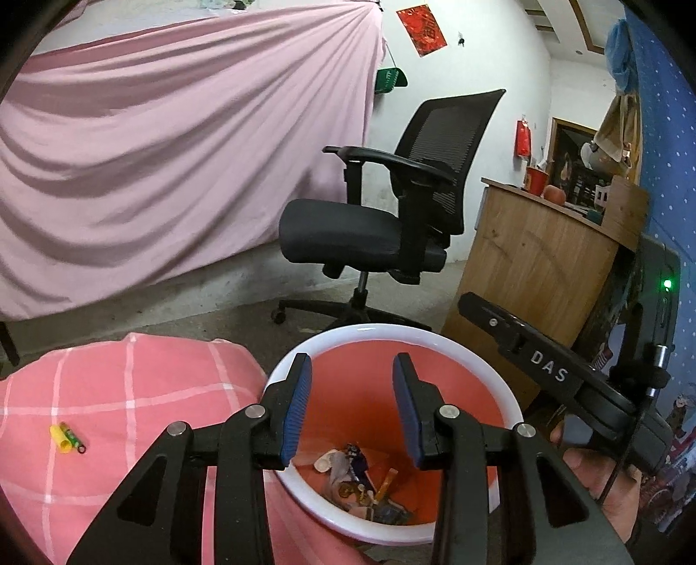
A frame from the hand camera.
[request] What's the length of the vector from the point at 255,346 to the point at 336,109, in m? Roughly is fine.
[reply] Roughly 0.99m.
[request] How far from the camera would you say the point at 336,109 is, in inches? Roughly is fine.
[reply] Roughly 35in from the viewpoint.
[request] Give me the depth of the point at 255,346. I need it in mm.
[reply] Depth: 949mm.
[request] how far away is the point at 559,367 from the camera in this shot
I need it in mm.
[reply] That's 82mm.
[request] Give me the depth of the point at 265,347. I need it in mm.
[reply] That's 955mm.
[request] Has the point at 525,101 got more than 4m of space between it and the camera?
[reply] no
